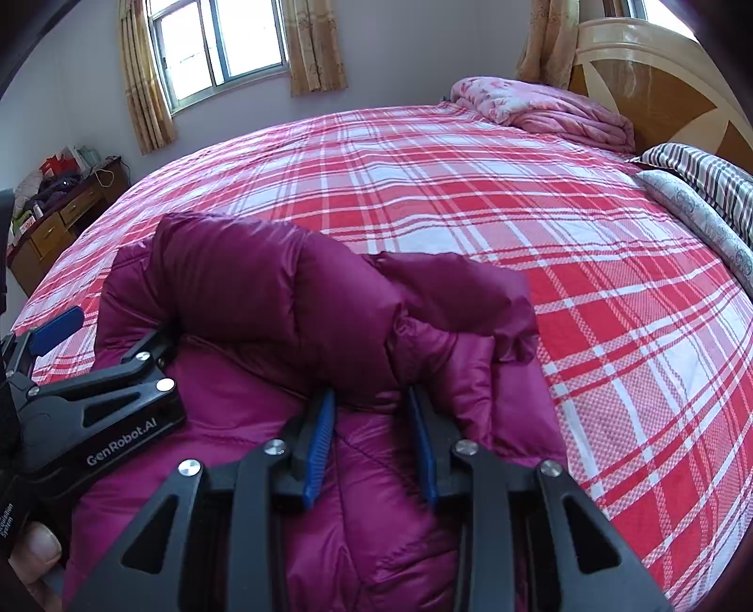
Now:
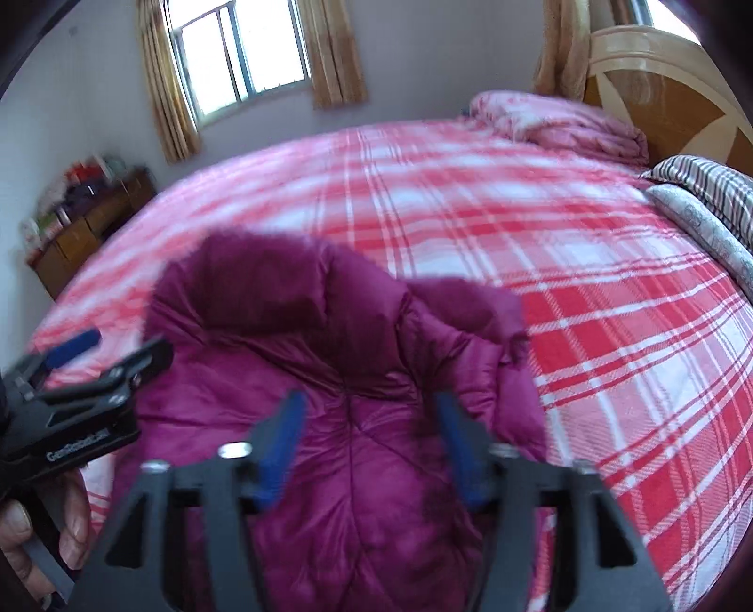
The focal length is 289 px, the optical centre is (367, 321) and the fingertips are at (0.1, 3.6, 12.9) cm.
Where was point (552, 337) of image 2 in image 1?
[558, 318]
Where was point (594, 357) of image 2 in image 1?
[605, 341]
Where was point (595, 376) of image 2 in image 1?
[608, 362]
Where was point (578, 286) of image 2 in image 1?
[580, 263]
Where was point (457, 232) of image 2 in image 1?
[444, 207]
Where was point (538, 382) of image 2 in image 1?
[548, 370]
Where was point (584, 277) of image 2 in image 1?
[584, 254]
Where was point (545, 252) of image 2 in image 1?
[540, 228]
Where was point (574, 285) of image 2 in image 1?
[576, 262]
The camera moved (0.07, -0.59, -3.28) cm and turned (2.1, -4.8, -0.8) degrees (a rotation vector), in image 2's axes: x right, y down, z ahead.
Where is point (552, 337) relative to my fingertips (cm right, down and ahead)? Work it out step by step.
Same point in image 1: (558, 318)
Lens distortion: large, but it mostly cancels out here
Without the rotation = (558, 318) rotated by (-2.1, 4.8, 0.8) degrees = (595, 332)
Shift in x = 595 - 552 = 43 px
Pixels from centre = 595 - 367 = 228 px
Depth = (focal length * move right - pixels from centre * move ahead) / shift = (289 * 0.07 - 228 * (-3.28)) / 43 = (20.23 - (-747.84)) / 43 = 768.07 / 43 = 17.9 cm
Right of the camera: about 13.5 cm
Down from the camera: about 1.2 cm
Offset = (right, down, depth) - fingertips = (13.5, 1.2, 17.9) - (0.1, 3.6, 12.9) = (13.4, -2.4, 5.0) cm
If I closed now, would that point be between the fingertips? no
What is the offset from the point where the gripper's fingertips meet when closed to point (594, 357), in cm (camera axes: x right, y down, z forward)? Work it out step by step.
Same point in image 1: (605, 341)
Lens distortion: too large to triangulate
Estimated depth: about 15.4 cm
Right of the camera: about 15.8 cm
Down from the camera: about 2.5 cm
Offset = (right, down, depth) - fingertips = (15.8, 2.5, 15.4) - (0.1, 3.6, 12.9) = (15.7, -1.1, 2.5) cm
If I closed now, would that point be between the fingertips? no
